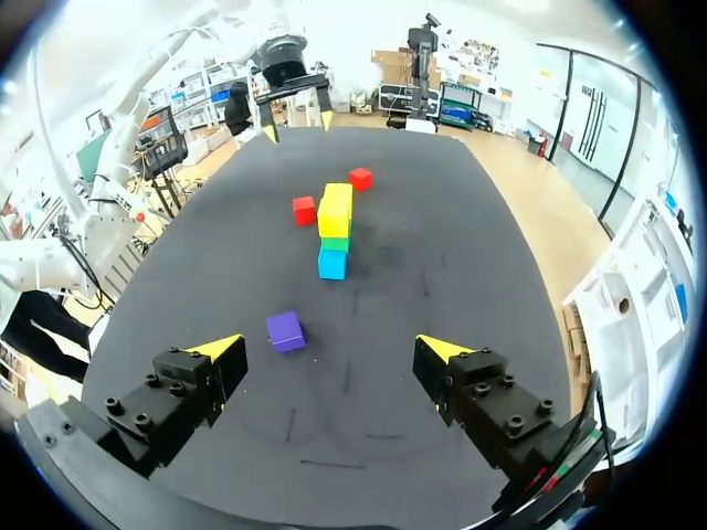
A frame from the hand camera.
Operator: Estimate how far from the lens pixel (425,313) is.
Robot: Roughly 24.4cm from the viewpoint.
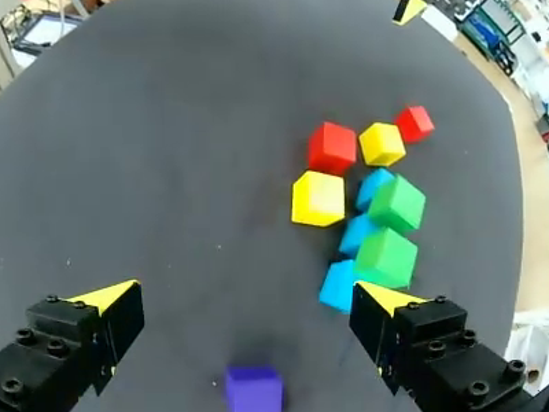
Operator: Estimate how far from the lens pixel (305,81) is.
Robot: Roughly 27.2cm from the viewpoint.
